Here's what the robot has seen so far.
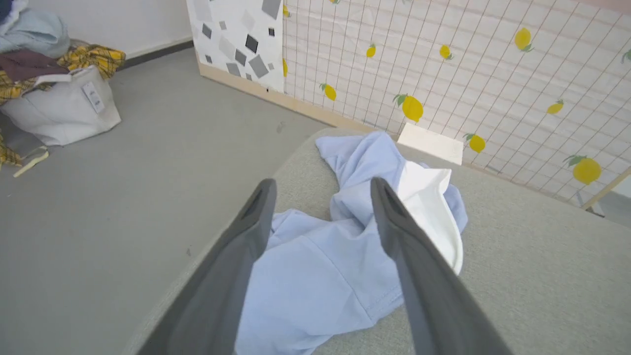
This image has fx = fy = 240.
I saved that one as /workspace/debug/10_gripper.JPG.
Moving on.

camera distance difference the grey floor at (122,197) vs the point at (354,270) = 53.3 cm
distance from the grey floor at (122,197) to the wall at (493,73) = 122.3 cm
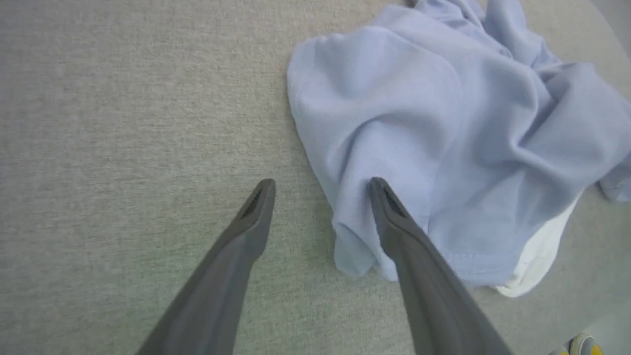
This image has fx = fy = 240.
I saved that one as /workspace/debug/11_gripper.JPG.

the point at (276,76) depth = 14.7 cm
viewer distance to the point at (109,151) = 11.4 cm
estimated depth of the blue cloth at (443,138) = 11.6 cm
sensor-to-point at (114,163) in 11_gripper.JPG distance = 11.3 cm
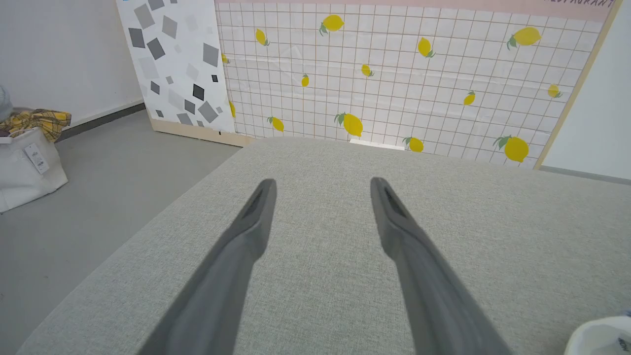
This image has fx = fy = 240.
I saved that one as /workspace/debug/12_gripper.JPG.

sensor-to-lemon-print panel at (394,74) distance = 84.2 cm
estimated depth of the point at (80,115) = 133.4 cm
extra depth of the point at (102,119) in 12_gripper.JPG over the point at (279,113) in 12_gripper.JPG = 41.3 cm
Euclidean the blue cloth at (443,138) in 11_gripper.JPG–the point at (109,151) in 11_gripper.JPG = 16.2 cm
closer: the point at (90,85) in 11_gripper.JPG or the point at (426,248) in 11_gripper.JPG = the point at (426,248) in 11_gripper.JPG
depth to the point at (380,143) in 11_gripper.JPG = 11.4 cm
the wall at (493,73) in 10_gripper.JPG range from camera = 71.7 cm
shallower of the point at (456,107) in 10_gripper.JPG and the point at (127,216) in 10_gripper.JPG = the point at (127,216) in 10_gripper.JPG
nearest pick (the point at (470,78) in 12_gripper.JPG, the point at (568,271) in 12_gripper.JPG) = the point at (568,271) in 12_gripper.JPG
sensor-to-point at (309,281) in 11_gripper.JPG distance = 12.9 cm
